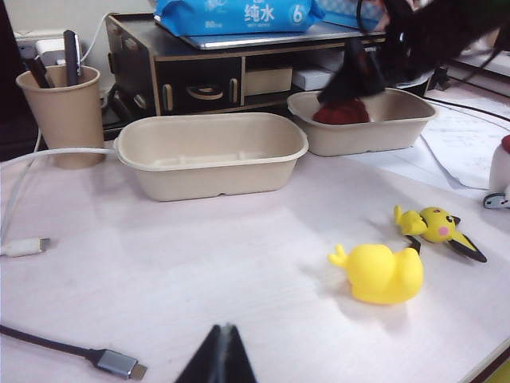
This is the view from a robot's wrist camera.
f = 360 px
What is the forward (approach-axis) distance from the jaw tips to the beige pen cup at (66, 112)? ~27.4 cm.
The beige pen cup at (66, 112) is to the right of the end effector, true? No.
